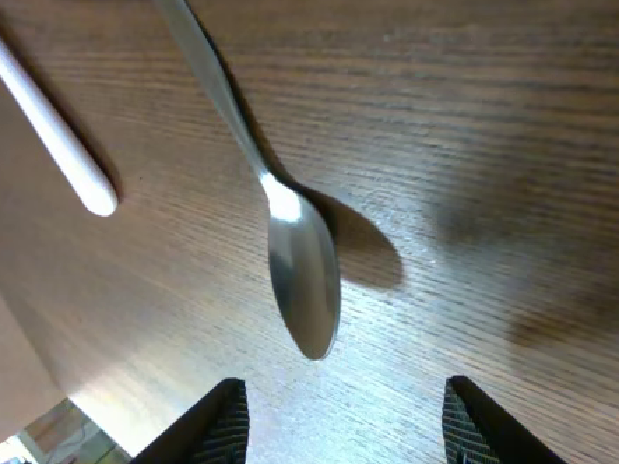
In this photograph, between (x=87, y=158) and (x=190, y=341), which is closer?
(x=87, y=158)

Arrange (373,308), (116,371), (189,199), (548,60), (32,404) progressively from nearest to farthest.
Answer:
(548,60) < (373,308) < (189,199) < (116,371) < (32,404)

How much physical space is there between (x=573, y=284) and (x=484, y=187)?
0.023 meters

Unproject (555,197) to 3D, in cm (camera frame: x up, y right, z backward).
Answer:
(0.6, 4.1, -7.1)

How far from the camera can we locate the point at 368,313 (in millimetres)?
117

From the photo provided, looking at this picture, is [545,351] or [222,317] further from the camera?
[222,317]

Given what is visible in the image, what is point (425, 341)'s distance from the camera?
0.352 feet

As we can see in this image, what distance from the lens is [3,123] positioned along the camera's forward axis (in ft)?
0.774

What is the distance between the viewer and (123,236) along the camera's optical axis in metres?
0.201

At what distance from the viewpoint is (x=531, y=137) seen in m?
0.070

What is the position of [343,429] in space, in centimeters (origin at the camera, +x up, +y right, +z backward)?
(-6.8, 1.2, -15.3)

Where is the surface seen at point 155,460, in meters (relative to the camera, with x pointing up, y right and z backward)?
(-0.031, -0.021, -0.063)

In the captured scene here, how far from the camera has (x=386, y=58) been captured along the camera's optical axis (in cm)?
8.1

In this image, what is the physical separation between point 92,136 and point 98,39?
43mm

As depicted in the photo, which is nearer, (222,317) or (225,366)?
(222,317)

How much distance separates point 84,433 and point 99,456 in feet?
0.395

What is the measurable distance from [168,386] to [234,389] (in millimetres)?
195

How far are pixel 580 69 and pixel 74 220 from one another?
0.757ft

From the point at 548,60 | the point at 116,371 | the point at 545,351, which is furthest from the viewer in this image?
the point at 116,371

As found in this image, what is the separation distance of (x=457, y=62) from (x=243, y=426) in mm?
80

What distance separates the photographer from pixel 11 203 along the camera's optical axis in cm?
29.6

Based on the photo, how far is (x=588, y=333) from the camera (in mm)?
78

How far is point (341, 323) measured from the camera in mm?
126
